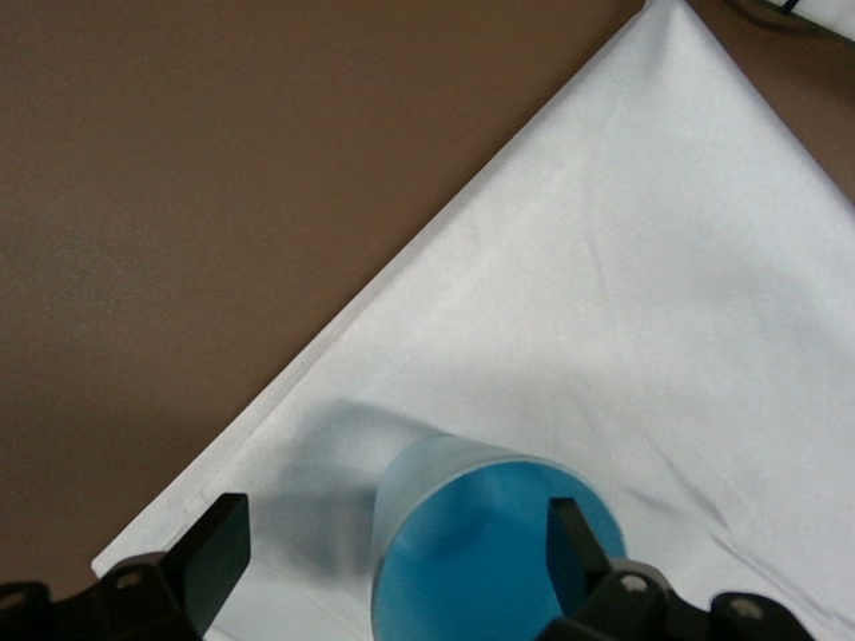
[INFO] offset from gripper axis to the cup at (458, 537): right by 2.2 cm / down by 3.2 cm
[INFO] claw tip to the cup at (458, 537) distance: 6.5 cm
